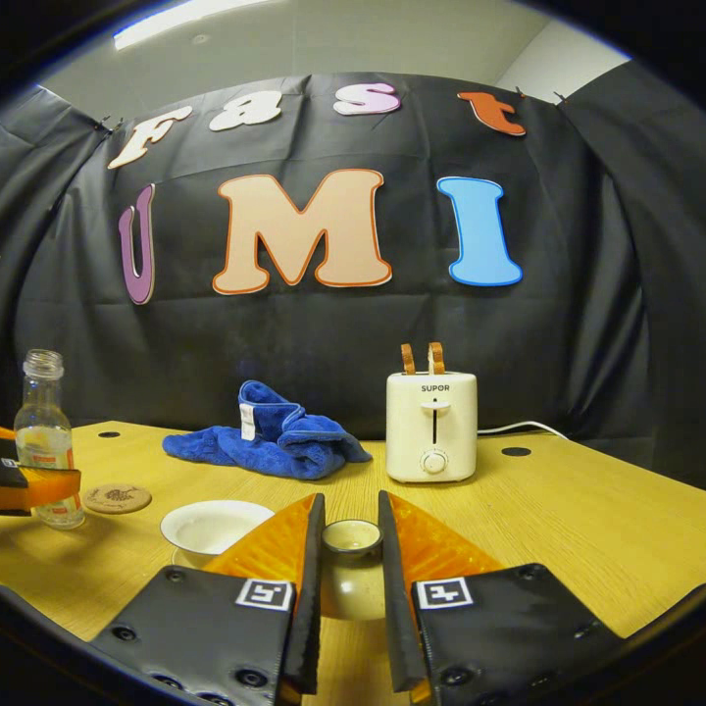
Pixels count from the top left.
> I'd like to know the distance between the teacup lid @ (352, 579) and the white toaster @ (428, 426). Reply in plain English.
The direct distance between the teacup lid and the white toaster works out to 0.31 metres.
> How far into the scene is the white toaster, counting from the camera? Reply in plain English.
From where the picture was taken, the white toaster is about 0.39 metres away.
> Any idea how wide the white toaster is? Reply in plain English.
Side to side, the width of the white toaster is about 0.12 metres.
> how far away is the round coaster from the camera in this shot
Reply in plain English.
Judging by eye, the round coaster is 0.27 metres from the camera.
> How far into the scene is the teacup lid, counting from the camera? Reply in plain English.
In this image, the depth of the teacup lid is roughly 0.09 metres.
